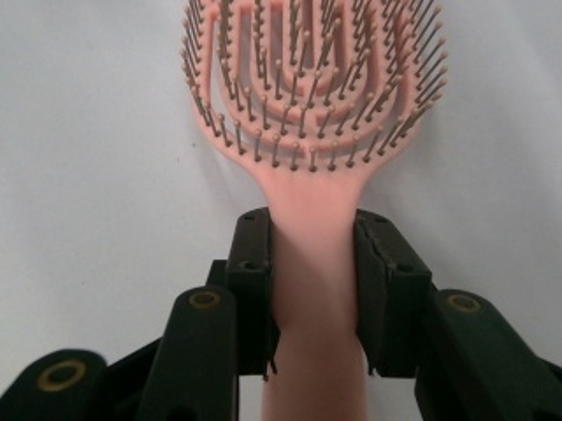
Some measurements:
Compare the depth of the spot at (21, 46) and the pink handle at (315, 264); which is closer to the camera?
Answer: pink handle at (315, 264)
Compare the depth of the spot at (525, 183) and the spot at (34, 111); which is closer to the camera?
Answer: spot at (525, 183)
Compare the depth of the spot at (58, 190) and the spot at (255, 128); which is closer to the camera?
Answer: spot at (255, 128)
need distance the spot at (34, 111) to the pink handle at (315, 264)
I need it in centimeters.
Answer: 13.2
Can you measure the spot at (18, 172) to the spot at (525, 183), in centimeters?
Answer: 18.2
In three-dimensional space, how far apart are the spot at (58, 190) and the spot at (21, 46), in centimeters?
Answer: 6.0
